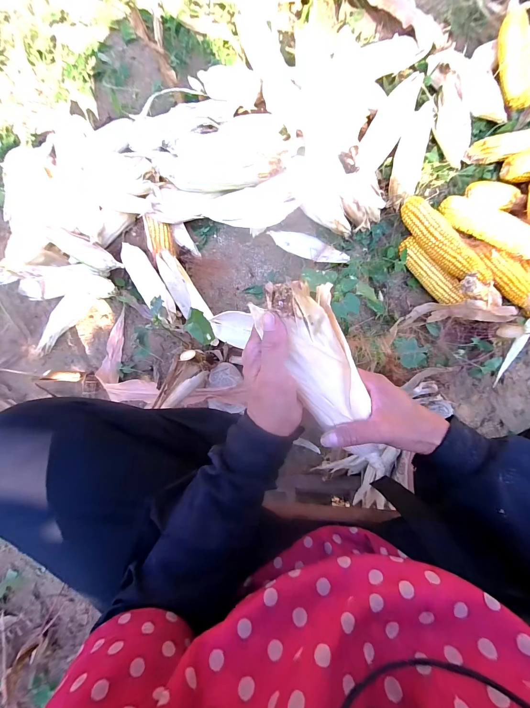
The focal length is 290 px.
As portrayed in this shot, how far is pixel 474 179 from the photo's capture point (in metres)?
0.629

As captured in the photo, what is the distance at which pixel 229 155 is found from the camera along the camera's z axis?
622 mm

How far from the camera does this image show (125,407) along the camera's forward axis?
0.364m

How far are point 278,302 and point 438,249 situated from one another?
0.470m

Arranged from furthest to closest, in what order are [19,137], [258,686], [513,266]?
[19,137]
[513,266]
[258,686]

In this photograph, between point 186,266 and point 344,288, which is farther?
point 186,266

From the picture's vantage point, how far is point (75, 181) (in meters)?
0.618

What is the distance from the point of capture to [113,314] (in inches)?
27.23

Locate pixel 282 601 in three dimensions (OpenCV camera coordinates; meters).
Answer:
(0.012, 0.167, 0.196)

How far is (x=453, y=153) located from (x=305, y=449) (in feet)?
2.341

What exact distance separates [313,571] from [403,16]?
1.037 metres

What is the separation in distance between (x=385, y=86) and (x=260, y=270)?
0.495 metres

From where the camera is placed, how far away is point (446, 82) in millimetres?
614

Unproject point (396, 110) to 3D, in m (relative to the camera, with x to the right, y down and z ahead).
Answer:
(0.285, -0.527, 0.630)

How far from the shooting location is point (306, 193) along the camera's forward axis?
0.614 m

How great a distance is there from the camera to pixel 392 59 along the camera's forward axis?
664mm

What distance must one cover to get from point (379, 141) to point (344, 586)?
0.780m

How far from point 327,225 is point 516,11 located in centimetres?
52.4

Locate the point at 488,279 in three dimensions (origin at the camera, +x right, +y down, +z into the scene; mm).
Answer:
(429, -143, 559)

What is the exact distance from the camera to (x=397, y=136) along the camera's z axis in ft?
2.073

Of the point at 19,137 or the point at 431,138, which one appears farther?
the point at 19,137

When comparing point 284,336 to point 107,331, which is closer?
point 284,336

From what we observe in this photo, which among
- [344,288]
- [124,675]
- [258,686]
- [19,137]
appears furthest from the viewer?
[19,137]
